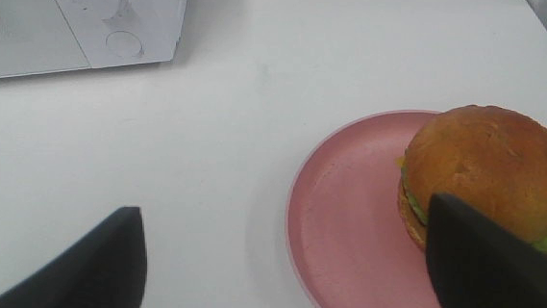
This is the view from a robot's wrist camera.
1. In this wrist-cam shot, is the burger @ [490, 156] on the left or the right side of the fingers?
right
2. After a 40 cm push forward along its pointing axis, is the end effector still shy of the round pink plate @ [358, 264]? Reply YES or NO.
NO
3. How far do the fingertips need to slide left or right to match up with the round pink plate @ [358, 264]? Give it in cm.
right by 5.9 cm
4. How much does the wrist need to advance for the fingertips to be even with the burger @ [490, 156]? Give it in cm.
16.8 cm
